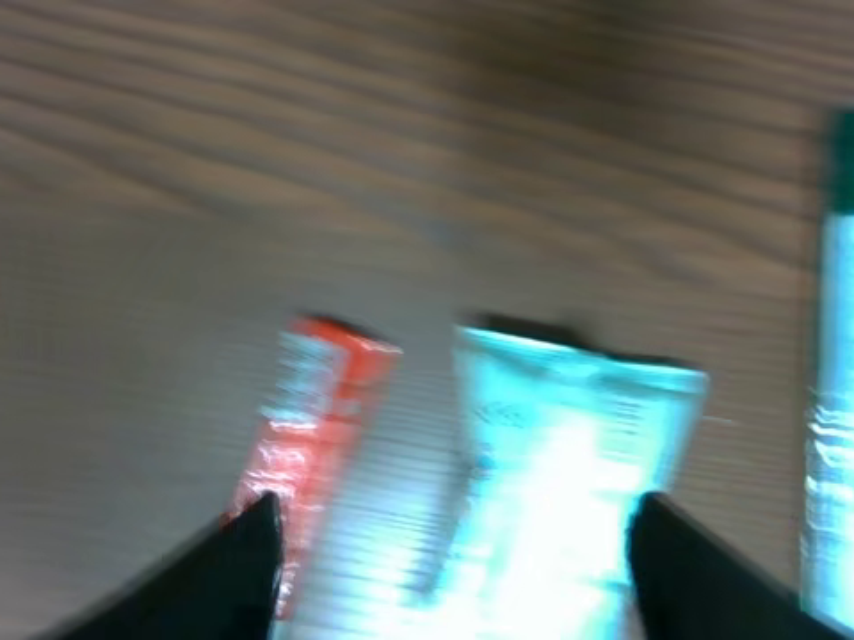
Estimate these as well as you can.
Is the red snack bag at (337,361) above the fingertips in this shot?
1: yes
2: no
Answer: 1: yes
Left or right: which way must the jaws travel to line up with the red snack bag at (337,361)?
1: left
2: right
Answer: 1: left
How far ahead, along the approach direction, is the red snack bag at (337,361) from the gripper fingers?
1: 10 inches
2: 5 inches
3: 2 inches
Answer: 2: 5 inches
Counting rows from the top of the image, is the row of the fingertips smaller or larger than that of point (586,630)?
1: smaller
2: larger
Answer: 1: smaller
